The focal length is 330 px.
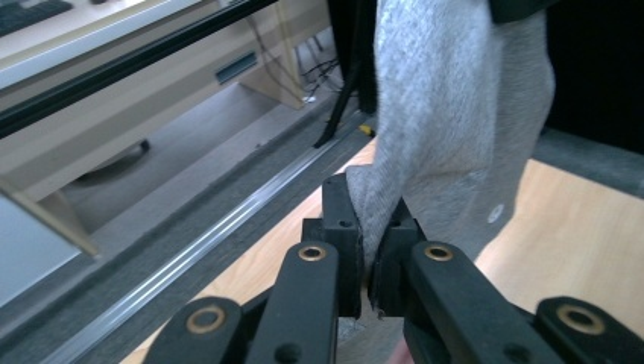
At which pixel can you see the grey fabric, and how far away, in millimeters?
(447, 129), 96 millimeters

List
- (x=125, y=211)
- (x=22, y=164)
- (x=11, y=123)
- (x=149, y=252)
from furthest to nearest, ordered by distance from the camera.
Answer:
(x=125, y=211) > (x=149, y=252) > (x=22, y=164) > (x=11, y=123)

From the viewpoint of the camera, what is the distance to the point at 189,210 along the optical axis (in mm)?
1390

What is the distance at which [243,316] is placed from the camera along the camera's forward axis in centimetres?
6.2

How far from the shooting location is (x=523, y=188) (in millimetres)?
509

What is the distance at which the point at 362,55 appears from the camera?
142.2 centimetres

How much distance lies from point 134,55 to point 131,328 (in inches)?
34.13

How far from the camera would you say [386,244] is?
0.277ft

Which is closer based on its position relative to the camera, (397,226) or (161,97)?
(397,226)

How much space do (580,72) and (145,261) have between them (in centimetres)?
166.5

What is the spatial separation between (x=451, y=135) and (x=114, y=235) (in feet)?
5.130

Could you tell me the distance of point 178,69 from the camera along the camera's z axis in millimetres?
1241

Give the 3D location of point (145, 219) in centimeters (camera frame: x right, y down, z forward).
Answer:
(-75.4, 15.8, 139.4)

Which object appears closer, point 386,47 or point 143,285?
point 386,47

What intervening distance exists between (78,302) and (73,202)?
0.575 m

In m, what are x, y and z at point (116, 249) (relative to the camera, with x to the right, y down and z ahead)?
(-0.826, 0.271, 1.310)

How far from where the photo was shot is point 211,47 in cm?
129.9

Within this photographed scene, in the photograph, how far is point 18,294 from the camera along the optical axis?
1.151m
